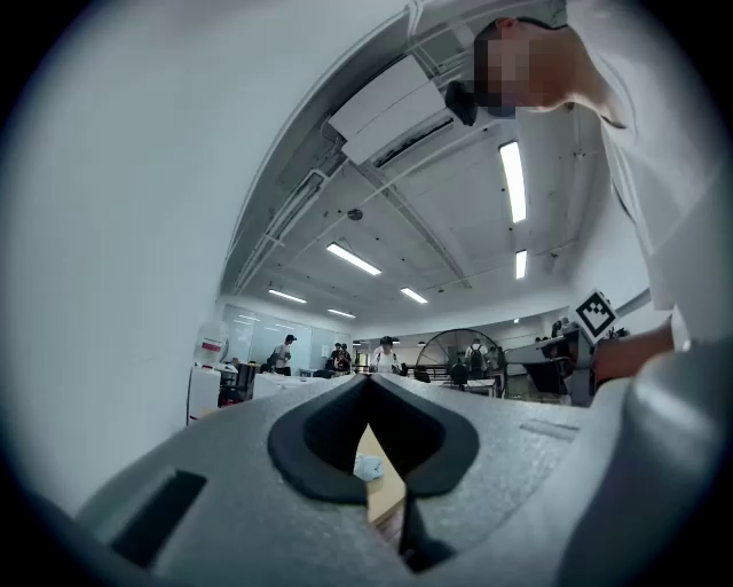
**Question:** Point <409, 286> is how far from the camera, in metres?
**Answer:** 5.784 metres

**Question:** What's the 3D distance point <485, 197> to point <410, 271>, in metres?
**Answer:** 2.866 metres

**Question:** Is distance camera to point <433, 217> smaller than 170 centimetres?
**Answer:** no

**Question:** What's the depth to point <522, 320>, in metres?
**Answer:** 4.100 metres

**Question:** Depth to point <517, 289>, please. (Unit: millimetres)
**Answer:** 4322 millimetres

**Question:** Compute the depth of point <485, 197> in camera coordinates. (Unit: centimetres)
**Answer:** 236.6 centimetres

